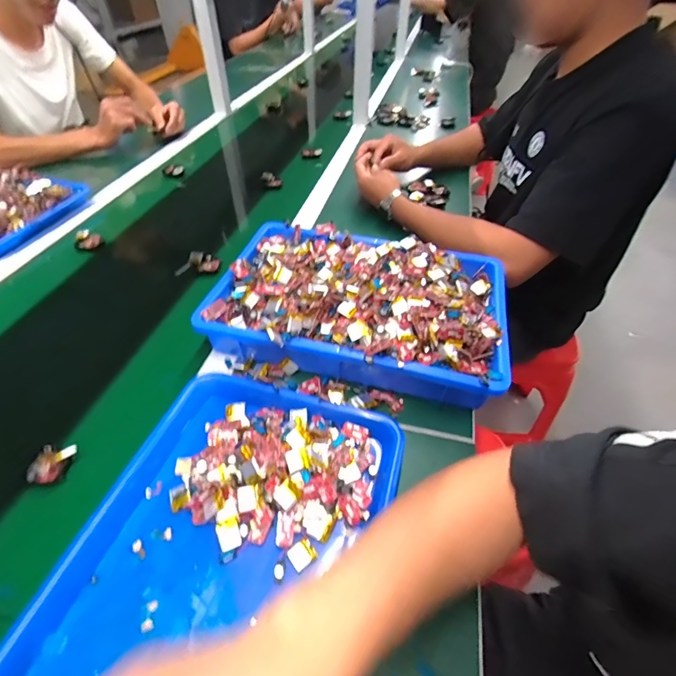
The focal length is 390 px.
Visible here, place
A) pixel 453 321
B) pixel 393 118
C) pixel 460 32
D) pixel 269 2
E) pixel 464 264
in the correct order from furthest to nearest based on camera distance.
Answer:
pixel 269 2, pixel 460 32, pixel 393 118, pixel 464 264, pixel 453 321

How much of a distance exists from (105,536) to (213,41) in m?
1.18

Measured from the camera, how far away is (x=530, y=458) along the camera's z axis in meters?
0.30

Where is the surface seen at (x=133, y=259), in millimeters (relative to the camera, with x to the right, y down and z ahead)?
(-646, -249, 1220)

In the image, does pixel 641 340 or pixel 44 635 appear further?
pixel 641 340

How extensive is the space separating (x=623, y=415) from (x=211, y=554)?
79.78 inches

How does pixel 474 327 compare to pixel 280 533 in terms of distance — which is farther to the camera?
pixel 474 327

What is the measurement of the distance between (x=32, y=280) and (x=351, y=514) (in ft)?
2.09

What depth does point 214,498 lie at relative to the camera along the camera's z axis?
36.0 centimetres

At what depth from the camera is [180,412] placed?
0.43 meters

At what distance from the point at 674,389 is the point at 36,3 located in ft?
8.14

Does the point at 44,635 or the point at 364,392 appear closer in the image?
the point at 44,635

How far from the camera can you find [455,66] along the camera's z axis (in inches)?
62.55

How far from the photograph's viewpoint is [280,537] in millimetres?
344

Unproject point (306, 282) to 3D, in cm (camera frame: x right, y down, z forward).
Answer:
(-4.2, -7.3, 51.4)

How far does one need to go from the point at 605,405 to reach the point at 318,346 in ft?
6.16

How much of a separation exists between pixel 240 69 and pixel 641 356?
6.943ft

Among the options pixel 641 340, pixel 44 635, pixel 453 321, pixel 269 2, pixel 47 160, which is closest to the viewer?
pixel 44 635

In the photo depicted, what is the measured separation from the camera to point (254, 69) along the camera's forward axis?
163.1 cm

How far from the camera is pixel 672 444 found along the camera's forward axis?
246mm

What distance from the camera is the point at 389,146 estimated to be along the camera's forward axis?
0.80 m

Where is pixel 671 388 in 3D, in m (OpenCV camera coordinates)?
(1.454, 0.220, 1.685)

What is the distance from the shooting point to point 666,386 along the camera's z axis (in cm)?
169.2
